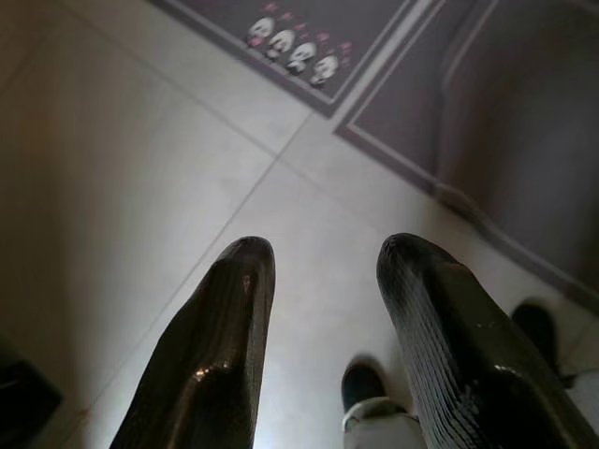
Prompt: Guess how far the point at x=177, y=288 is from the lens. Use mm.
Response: Roughly 701 millimeters from the viewpoint.

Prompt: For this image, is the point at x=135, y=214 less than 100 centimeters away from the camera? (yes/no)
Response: Yes.

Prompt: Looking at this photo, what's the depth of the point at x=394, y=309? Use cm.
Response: Close to 9.4 centimeters.

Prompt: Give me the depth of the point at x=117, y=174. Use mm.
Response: The point at x=117, y=174 sits about 811 millimeters away.

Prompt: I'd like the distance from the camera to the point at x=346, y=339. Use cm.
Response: Somewhere near 63.0 centimeters.

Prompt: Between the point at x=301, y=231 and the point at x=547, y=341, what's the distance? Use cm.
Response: Around 43.3 centimeters.

